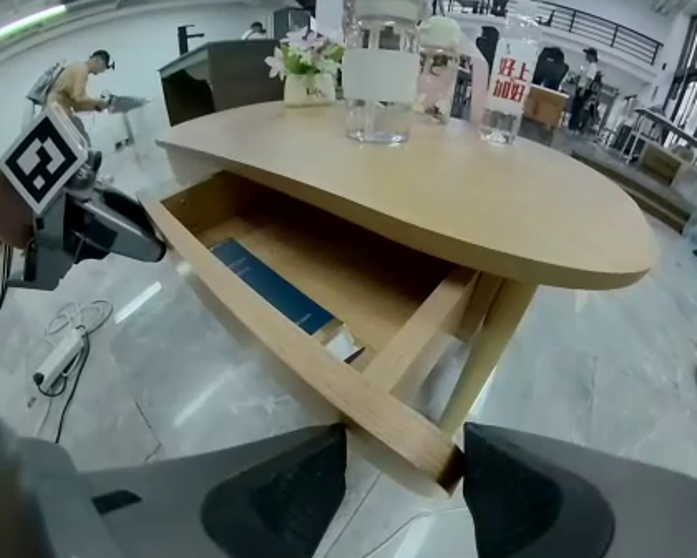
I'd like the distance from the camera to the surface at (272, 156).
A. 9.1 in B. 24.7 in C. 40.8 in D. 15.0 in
A
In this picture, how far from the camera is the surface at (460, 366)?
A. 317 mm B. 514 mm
B
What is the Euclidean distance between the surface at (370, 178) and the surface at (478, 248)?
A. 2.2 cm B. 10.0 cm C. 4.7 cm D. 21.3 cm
B
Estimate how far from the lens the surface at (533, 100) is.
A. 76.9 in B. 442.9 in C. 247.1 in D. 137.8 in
A
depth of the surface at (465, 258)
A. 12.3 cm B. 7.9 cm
A
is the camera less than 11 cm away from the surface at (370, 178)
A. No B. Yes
A
